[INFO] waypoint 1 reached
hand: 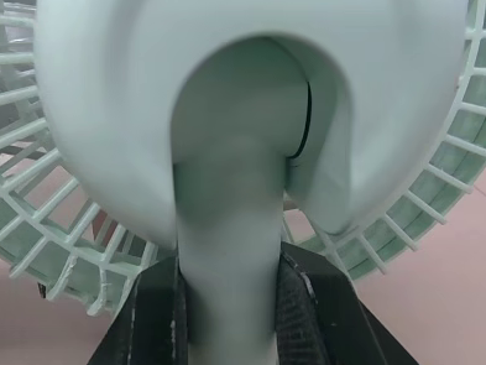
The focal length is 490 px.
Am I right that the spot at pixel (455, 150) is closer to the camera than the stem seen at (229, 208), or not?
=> no
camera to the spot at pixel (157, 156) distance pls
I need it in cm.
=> The spot at pixel (157, 156) sits about 6.0 cm away.
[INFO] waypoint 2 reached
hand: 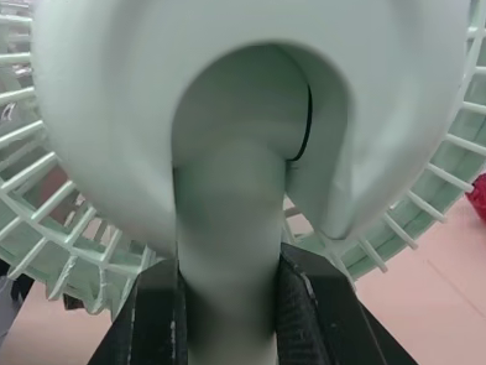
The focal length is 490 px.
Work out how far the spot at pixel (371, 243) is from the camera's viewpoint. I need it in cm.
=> Estimated at 11.7 cm.
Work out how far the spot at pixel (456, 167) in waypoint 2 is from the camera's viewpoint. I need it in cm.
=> I'd say 11.4 cm.
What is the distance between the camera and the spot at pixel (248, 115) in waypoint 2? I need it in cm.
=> It's about 6.8 cm away.
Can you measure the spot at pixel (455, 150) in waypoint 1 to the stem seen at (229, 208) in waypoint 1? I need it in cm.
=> About 6.2 cm apart.
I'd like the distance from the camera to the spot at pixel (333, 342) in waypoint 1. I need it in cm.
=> Its depth is about 6.4 cm.
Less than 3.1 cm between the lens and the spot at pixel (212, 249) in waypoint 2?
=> no
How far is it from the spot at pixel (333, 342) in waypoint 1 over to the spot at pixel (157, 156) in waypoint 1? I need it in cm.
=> Roughly 3.4 cm in a straight line.
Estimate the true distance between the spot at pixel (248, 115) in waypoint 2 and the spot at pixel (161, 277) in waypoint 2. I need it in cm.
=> My estimate is 2.8 cm.
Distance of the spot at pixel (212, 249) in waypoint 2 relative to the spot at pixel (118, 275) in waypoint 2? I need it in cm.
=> Straight line: 3.6 cm.
